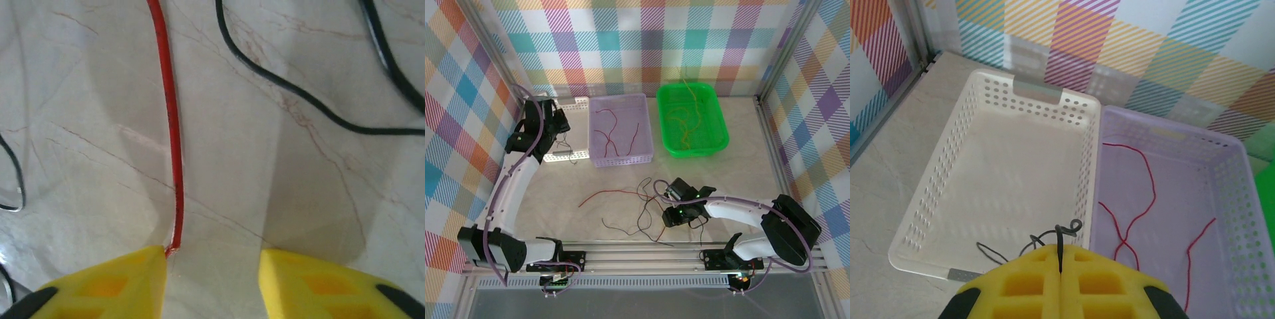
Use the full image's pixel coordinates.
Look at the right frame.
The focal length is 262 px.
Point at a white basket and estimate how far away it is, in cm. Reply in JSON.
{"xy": [1039, 92], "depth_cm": 42.3}
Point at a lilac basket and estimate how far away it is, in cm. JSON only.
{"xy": [1241, 172], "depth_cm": 41.9}
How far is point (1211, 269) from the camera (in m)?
0.403
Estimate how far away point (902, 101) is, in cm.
46.0
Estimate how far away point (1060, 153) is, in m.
0.452
